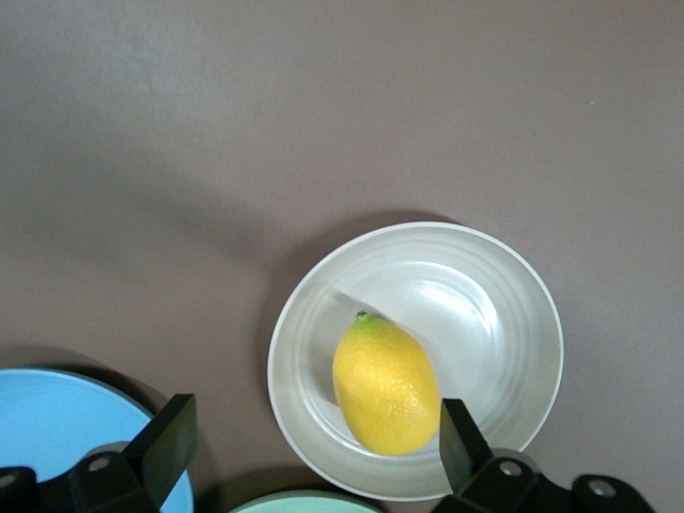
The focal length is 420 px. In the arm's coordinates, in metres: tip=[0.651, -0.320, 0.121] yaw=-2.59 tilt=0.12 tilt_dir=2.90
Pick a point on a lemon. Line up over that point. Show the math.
Lemon: at (388, 395)
Going straight down, the gripper lands at: (314, 325)
Error right in the picture ≈ 0.040 m
Error up in the picture ≈ -0.027 m
Picture right, in the arm's axes = (cos(yaw), sin(yaw)) = (cos(-2.59), sin(-2.59)) = (-0.852, -0.524)
Picture up, in the arm's axes = (-sin(yaw), cos(yaw)) = (0.524, -0.852)
Move = error right × picture right + error up × picture up = 0.040 × (-0.852, -0.524) + (-0.027) × (0.524, -0.852) = (-0.048, 0.002) m
Goal = tip + move = (0.651, -0.320) + (-0.048, 0.002) = (0.603, -0.318) m
Distance to move = √((-0.048)² + 0.002²) = 0.048 m
Lined up to begin with (within 0.02 m)? 0.048 ≥ 0.02, so no
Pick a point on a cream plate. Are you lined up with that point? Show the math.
Cream plate: at (450, 283)
Going straight down, the gripper lands at: (314, 325)
Error right in the picture ≈ 0.093 m
Error up in the picture ≈ 0.025 m
Picture right, in the arm's axes = (cos(yaw), sin(yaw)) = (cos(-2.59), sin(-2.59)) = (-0.852, -0.524)
Picture up, in the arm's axes = (-sin(yaw), cos(yaw)) = (0.524, -0.852)
Move = error right × picture right + error up × picture up = 0.093 × (-0.852, -0.524) + 0.025 × (0.524, -0.852) = (-0.066, -0.070) m
Goal = tip + move = (0.651, -0.320) + (-0.066, -0.070) = (0.585, -0.390) m
Distance to move = √((-0.066)² + (-0.070)²) = 0.096 m
Lined up (within 0.02 m)? 0.096 ≥ 0.02, so no
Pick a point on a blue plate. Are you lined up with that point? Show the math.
Blue plate: at (58, 416)
Going straight down, the gripper lands at: (314, 325)
Error right in the picture ≈ -0.176 m
Error up in the picture ≈ -0.059 m
Picture right, in the arm's axes = (cos(yaw), sin(yaw)) = (cos(-2.59), sin(-2.59)) = (-0.852, -0.524)
Picture up, in the arm's axes = (-sin(yaw), cos(yaw)) = (0.524, -0.852)
Move = error right × picture right + error up × picture up = -0.176 × (-0.852, -0.524) + (-0.059) × (0.524, -0.852) = (0.119, 0.142) m
Goal = tip + move = (0.651, -0.320) + (0.119, 0.142) = (0.770, -0.178) m
Distance to move = √(0.119² + 0.142²) = 0.185 m
Lined up (within 0.02 m)? 0.185 ≥ 0.02, so no
